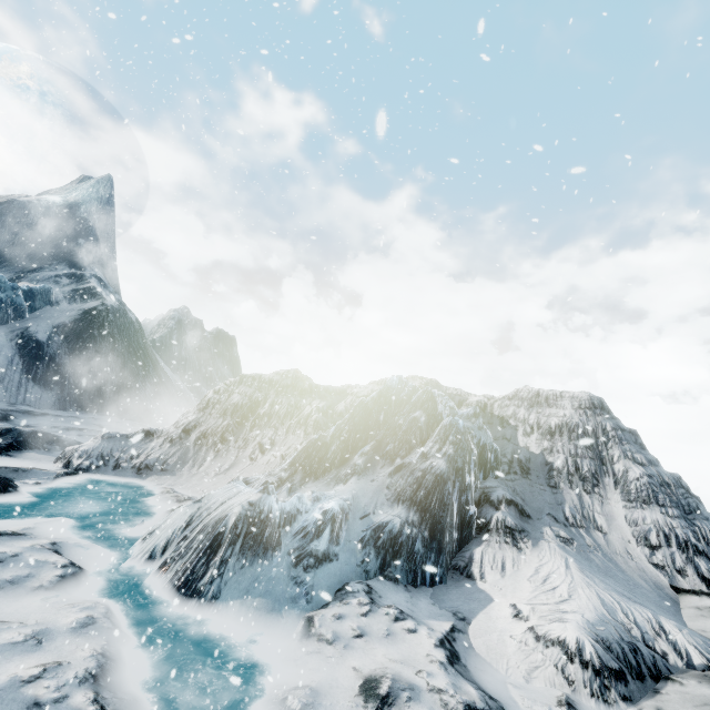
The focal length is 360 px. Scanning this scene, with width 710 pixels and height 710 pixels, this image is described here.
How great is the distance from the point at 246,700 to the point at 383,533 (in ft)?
13.6

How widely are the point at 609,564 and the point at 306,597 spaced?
702 centimetres

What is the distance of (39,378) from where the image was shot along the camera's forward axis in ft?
88.2

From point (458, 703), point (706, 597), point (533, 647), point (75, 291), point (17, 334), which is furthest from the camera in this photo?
point (75, 291)

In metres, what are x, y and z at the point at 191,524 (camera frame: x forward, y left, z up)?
(7.05, 3.25, -3.36)

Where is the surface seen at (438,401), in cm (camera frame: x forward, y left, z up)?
(1303, -307, -169)

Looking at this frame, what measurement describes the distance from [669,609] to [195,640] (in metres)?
8.84

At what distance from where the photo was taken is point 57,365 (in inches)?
1118

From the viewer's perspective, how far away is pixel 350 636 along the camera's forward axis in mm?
5094

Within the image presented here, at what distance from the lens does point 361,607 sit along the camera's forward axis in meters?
5.69

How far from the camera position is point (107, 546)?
23.6 feet

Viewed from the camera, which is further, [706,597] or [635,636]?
[706,597]

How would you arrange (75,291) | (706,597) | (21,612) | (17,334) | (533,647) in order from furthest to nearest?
(75,291), (17,334), (706,597), (533,647), (21,612)

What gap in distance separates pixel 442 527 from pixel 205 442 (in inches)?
401

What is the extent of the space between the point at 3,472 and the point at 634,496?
1723cm

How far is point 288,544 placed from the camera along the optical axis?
701 cm

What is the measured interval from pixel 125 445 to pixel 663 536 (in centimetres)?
1710

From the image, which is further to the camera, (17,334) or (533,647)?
(17,334)

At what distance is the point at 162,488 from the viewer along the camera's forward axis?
11.6 m

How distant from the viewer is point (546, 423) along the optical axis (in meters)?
12.4

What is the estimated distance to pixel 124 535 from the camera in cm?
779

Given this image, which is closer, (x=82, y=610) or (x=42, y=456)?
(x=82, y=610)

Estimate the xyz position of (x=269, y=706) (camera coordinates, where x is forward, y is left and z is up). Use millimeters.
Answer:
(3914, 948, -3871)
